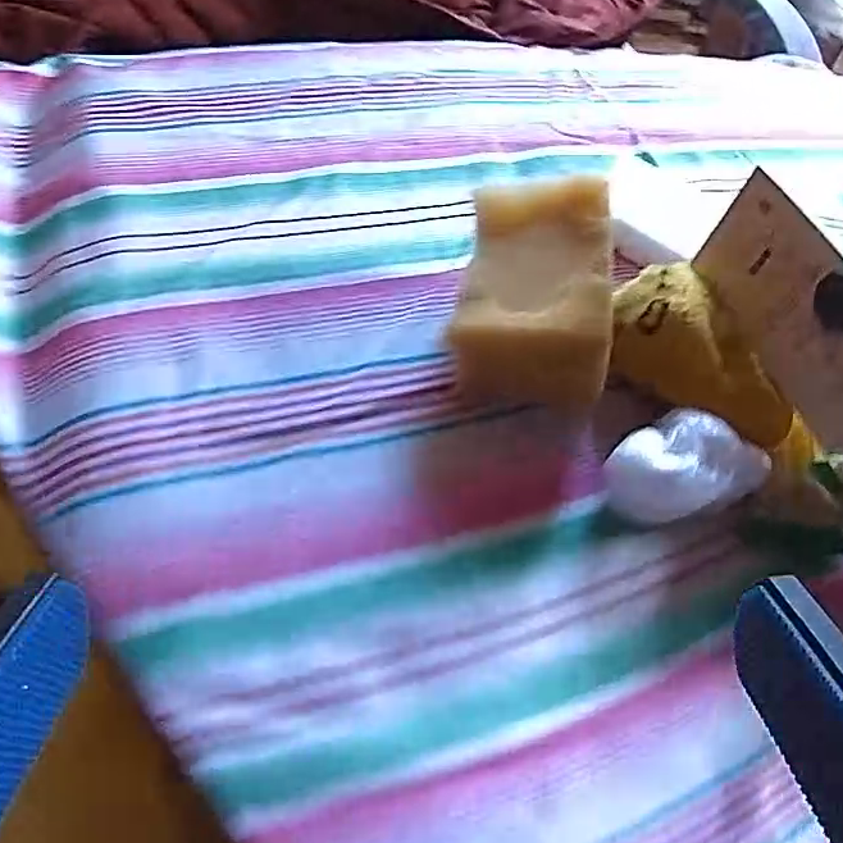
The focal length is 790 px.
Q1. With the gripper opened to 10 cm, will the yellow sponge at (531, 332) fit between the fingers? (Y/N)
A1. Y

